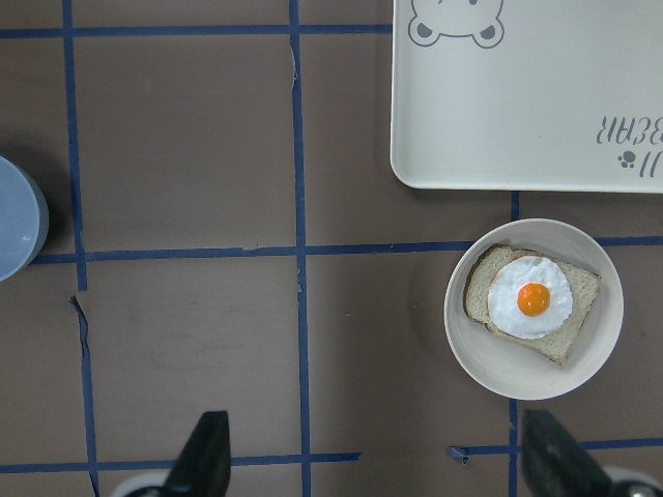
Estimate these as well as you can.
How far from the point at [430, 467] is the point at [112, 468]? Give it in millimetres.
=> Approximately 362 millimetres
How far away from the viewer does the point at [534, 472] sit? Give it in millimetres.
=> Approximately 137 millimetres
How far do you reckon the point at [182, 233] is from the point at [534, 472]? Give it in millimetres.
=> Approximately 457 millimetres
Find the depth of the point at [430, 467]. Give it in millimetres.
=> Approximately 554 millimetres
How far back from the lens is the point at [112, 468]? Give it in millimetres.
=> Approximately 541 millimetres
Could you estimate how far the point at [500, 318] is from the camera? Give it in millimetres.
=> Approximately 520 millimetres
